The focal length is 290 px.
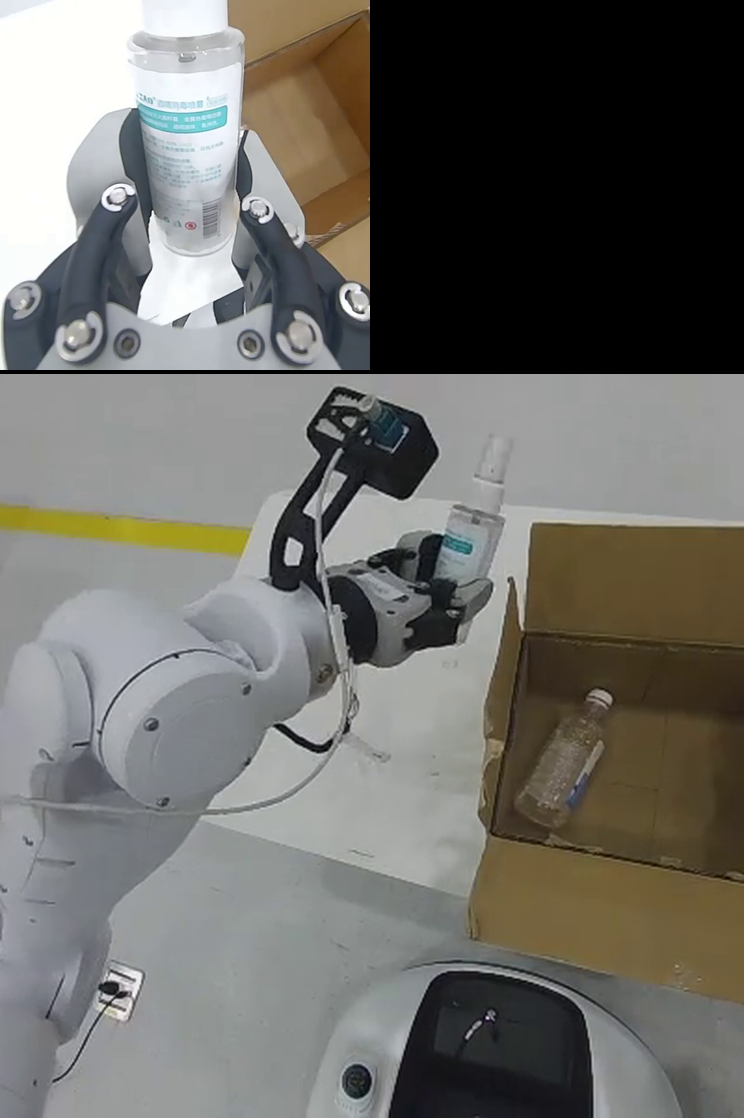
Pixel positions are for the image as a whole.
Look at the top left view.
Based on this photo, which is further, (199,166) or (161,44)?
(199,166)

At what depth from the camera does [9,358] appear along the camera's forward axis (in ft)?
0.221

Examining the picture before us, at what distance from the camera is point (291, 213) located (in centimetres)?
9.5

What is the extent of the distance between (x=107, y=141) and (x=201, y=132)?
0.034 m

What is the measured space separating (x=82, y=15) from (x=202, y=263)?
1.585 feet

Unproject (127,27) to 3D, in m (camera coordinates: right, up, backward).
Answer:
(-0.106, 0.283, -0.490)

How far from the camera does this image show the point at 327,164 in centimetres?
51.6

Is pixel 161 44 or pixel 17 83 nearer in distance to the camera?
pixel 161 44

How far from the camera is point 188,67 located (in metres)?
0.085

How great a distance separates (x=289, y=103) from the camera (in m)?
0.512

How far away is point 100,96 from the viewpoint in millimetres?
491

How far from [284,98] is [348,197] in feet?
0.666

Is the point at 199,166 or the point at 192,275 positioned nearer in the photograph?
the point at 199,166

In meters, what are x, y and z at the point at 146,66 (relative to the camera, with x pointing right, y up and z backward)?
(-0.012, 0.037, -0.089)

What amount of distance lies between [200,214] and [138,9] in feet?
1.653

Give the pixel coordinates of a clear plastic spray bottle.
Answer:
[184,118]

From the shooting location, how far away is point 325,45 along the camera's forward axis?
44.3cm

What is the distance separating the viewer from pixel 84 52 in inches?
19.15
